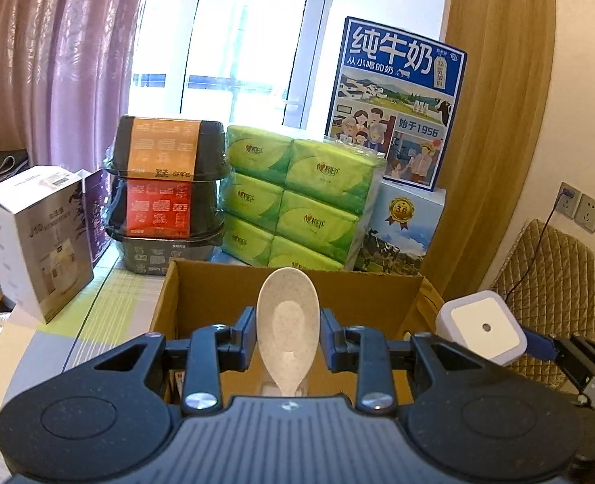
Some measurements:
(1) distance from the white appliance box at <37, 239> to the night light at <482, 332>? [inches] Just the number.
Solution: 18.5
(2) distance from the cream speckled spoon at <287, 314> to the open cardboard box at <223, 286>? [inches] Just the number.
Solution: 7.9
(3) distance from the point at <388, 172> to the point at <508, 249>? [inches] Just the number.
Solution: 24.9
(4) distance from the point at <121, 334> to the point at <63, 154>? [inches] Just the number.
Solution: 46.7
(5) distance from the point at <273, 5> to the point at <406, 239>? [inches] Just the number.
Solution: 67.6
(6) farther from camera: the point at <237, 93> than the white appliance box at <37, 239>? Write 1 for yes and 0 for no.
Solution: 1
